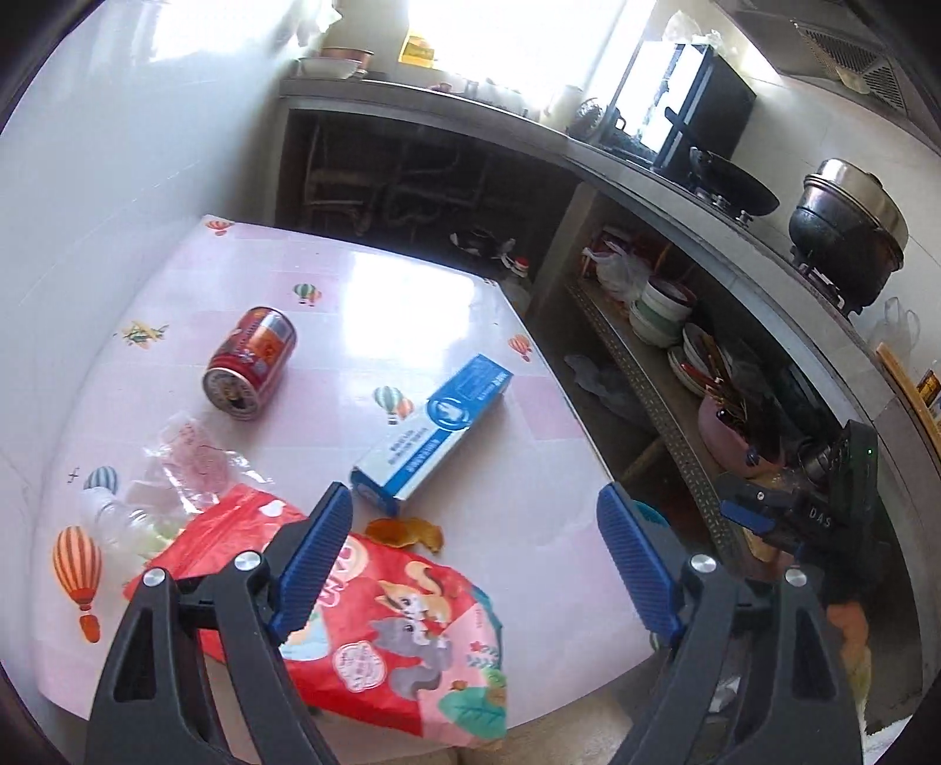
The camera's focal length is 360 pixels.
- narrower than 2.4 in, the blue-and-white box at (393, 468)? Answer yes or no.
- yes
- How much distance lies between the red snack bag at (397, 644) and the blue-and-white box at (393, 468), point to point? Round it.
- around 0.13 m
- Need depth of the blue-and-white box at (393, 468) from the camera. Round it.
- around 0.26 m
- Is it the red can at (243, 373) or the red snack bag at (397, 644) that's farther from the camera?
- the red can
